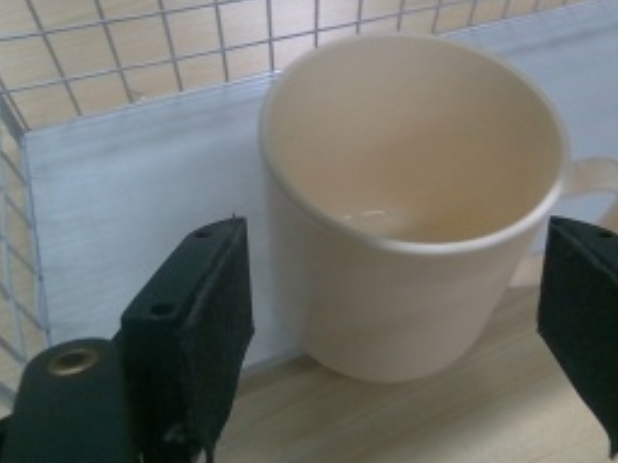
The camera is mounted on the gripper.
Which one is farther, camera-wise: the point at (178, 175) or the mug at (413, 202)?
point at (178, 175)
